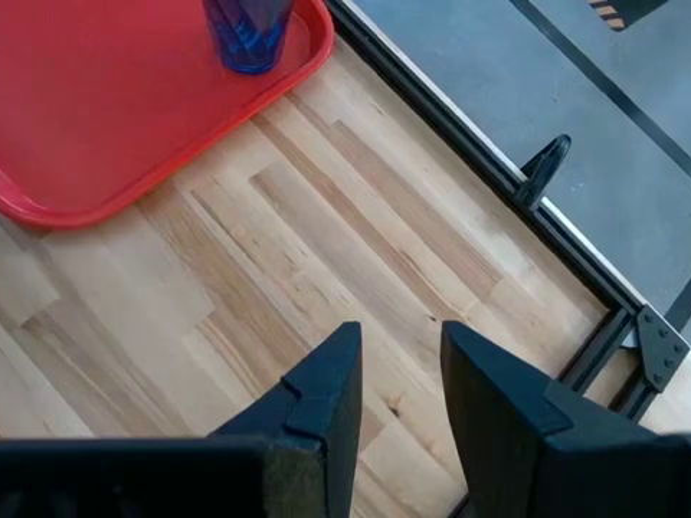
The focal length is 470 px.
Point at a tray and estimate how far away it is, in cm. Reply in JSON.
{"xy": [68, 94], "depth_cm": 41.8}
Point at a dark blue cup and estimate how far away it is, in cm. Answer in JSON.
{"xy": [246, 22], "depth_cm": 38.8}
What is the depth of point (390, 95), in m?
0.49
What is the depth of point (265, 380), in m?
0.39
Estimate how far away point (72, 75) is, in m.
0.42
